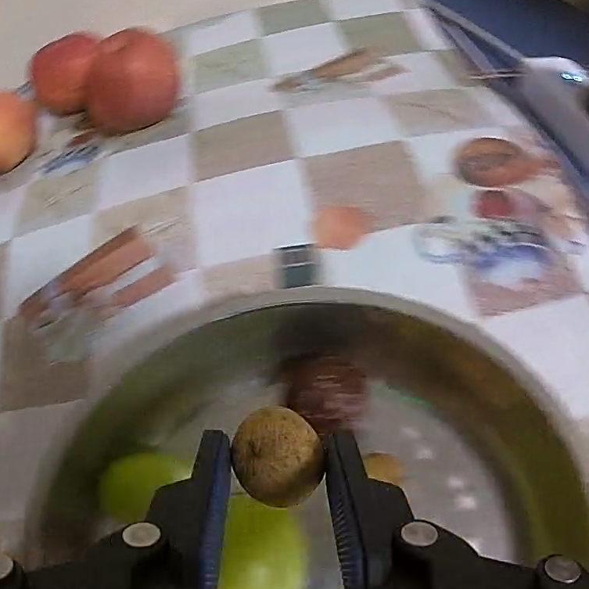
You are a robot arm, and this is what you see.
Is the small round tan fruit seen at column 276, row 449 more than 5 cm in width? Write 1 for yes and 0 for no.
0
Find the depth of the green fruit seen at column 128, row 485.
around 17.7 cm
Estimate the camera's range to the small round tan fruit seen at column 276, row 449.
around 11.8 cm
